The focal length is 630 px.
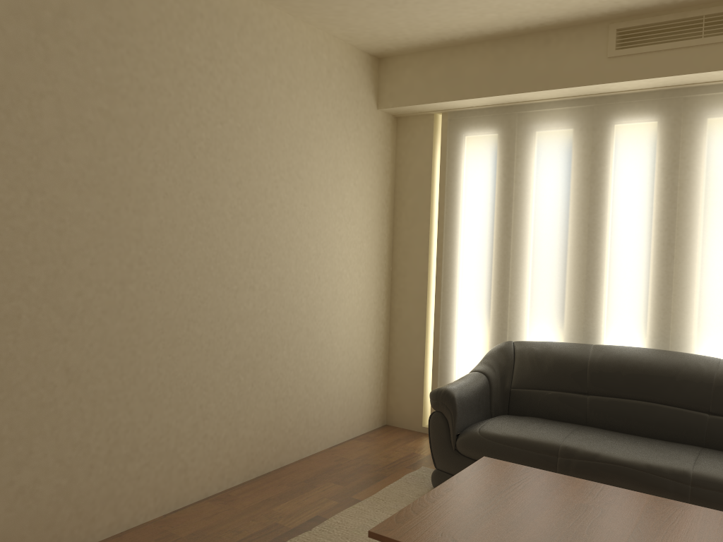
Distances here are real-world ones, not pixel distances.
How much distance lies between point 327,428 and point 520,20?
123 inches

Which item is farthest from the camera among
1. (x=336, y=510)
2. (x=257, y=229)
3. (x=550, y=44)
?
(x=550, y=44)

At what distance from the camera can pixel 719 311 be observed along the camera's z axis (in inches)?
154

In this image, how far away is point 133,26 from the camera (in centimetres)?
313

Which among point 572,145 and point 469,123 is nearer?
point 572,145

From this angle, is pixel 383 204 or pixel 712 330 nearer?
pixel 712 330

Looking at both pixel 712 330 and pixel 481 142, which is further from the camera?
pixel 481 142

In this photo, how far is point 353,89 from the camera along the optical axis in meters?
4.70

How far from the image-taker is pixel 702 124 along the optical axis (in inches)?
155

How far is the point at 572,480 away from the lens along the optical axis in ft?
9.32

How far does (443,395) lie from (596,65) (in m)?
2.33

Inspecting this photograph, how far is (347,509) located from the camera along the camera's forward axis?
357 cm

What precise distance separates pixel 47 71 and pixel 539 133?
3206mm

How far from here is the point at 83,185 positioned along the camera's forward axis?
2.95 metres

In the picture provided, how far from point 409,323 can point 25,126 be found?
3.27 m

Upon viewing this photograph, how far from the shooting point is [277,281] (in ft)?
13.5

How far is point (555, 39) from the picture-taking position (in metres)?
4.18

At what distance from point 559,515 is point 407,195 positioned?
10.4 ft

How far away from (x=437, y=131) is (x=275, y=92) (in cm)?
160

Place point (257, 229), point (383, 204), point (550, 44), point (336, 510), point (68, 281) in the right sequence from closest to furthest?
point (68, 281), point (336, 510), point (257, 229), point (550, 44), point (383, 204)

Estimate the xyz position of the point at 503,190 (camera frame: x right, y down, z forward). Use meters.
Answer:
(1.06, -0.60, 4.70)

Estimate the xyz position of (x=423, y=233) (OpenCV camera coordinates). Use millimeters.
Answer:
(509, -308, 5098)

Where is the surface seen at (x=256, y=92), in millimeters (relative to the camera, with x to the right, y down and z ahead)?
(-647, -1100, 3865)
